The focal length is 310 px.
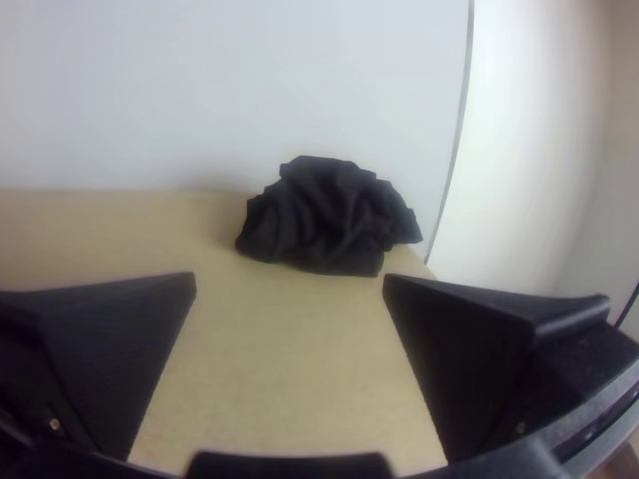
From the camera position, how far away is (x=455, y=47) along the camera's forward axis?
0.601 meters

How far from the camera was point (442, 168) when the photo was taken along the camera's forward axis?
757mm

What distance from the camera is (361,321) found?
0.945 ft

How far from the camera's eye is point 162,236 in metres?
0.371

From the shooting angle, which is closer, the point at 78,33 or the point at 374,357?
the point at 374,357

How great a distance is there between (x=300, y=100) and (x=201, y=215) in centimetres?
33.6

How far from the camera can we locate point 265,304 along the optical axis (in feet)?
0.957

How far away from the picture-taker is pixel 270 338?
0.254m

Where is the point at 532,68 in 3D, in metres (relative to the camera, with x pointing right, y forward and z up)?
(0.682, 0.662, 0.494)

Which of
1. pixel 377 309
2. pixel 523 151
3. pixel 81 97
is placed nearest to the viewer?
pixel 377 309

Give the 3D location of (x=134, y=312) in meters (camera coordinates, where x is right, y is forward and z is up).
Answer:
(-0.046, 0.065, -0.020)

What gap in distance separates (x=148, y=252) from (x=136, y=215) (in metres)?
0.118

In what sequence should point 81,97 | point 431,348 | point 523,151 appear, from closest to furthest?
point 431,348, point 81,97, point 523,151

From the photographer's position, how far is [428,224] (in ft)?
2.738

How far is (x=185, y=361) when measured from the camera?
8.38 inches

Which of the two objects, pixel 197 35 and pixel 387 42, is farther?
pixel 387 42

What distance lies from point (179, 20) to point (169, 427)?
668 millimetres

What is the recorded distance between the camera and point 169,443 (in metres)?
0.147

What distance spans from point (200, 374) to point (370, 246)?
226mm

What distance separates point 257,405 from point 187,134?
22.35 inches

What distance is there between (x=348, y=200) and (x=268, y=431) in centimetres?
26.5

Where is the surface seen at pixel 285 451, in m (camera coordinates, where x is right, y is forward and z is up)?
(-0.018, 0.163, -0.139)

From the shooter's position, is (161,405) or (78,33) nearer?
(161,405)
